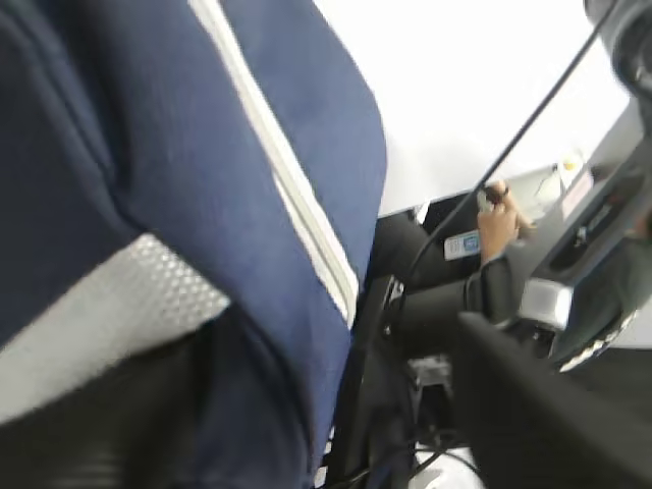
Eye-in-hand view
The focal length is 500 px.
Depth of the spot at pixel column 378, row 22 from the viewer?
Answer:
68.4 centimetres.
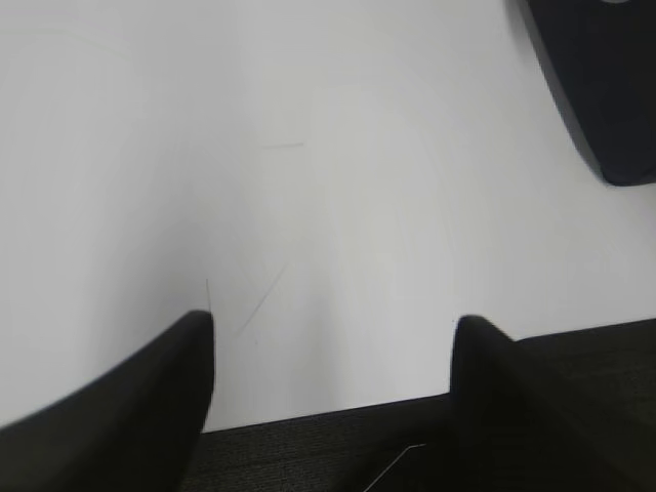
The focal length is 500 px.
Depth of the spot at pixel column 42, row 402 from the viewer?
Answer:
30.8 centimetres.
